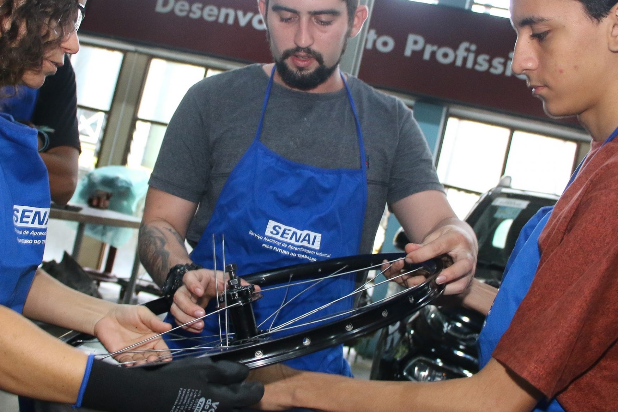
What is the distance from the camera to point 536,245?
1.25 m

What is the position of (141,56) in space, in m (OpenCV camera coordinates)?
(-2.50, -2.23, 9.62)

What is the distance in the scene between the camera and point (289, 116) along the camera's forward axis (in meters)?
2.05

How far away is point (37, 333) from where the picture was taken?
3.18ft

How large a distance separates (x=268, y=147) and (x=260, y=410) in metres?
0.78

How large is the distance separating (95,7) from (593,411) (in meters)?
8.03

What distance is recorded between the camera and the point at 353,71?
3.26 metres

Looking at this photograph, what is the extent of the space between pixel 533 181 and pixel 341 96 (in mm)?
7800

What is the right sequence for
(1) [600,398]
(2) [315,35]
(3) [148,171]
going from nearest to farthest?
(1) [600,398], (2) [315,35], (3) [148,171]

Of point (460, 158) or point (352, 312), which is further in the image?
point (460, 158)

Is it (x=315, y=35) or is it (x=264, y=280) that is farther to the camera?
(x=315, y=35)

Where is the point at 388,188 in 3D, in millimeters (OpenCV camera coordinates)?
(249, -55, 2115)

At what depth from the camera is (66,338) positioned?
1.44 m

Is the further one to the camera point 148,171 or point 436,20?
point 148,171

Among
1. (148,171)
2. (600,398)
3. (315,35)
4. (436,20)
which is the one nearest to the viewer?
(600,398)

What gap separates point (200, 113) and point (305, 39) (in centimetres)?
40

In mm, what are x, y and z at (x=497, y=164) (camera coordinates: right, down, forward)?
(2597, -574, 9325)

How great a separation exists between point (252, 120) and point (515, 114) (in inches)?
251

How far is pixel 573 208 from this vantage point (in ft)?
3.68

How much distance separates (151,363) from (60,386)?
20 cm

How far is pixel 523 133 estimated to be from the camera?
9259 millimetres

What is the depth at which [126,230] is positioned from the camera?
23.7 feet

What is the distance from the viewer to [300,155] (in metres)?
1.99
